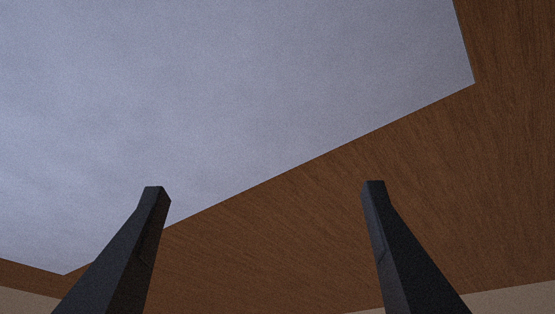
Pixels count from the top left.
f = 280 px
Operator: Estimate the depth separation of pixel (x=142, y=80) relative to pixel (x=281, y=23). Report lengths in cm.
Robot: 4.5 cm.
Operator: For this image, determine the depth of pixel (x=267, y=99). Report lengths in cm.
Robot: 31.0 cm.
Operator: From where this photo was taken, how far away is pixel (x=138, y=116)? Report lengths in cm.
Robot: 33.1 cm.
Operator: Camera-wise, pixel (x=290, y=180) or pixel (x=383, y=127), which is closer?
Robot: Pixel (x=383, y=127).
